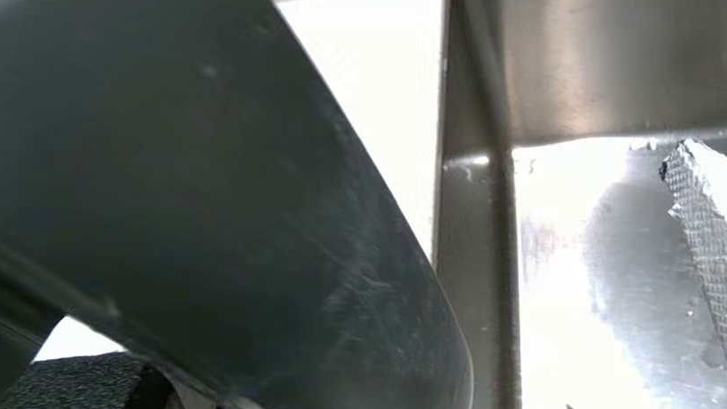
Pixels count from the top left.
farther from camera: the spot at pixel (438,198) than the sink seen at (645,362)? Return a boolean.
false
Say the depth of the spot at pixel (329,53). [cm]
38.6 cm
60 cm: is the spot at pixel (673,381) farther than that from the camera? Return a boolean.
false
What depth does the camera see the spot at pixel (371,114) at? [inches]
13.3 in
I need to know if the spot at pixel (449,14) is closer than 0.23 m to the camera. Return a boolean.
false
